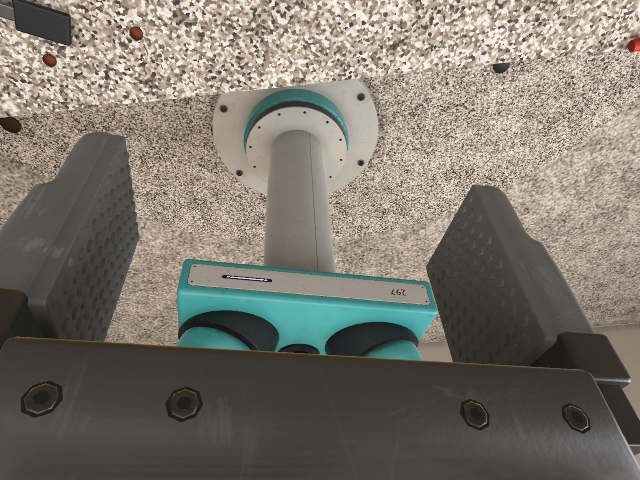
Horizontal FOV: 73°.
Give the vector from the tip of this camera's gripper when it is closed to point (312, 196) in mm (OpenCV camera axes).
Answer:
(-13, -101, 963)

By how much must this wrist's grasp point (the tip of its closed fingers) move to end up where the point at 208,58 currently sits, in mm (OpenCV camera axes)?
(-138, -226, 430)

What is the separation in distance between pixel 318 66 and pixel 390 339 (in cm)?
49.4

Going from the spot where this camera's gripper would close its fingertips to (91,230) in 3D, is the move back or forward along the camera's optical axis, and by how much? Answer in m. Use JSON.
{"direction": "back", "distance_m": 0.041}

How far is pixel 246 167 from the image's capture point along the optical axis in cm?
150.0

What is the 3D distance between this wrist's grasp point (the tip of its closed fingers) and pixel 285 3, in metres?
0.477

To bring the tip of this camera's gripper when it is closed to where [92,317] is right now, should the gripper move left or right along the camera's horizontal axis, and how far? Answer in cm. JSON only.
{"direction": "left", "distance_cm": 4.5}

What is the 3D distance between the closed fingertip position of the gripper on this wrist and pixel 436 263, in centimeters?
4.9

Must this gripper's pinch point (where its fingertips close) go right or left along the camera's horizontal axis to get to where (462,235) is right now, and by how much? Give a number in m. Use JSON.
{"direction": "right", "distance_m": 0.048}

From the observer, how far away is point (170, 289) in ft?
6.638

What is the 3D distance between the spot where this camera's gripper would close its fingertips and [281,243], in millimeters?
850

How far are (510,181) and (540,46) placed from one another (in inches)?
46.30

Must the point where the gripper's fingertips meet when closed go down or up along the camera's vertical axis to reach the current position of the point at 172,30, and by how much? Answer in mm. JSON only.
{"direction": "up", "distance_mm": 249}

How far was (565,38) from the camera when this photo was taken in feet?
1.856

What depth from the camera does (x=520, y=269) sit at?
0.104 metres

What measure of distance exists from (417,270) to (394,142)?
2.369ft

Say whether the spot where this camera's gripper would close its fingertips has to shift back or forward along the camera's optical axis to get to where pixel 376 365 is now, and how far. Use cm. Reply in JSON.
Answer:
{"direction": "back", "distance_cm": 6.2}

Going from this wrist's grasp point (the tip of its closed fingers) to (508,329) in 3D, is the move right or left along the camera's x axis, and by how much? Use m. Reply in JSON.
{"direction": "right", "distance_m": 0.051}

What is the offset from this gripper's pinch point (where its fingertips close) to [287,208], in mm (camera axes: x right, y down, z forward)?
(-73, -68, 922)

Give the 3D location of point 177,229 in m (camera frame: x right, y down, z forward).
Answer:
(-0.576, -0.042, 1.754)
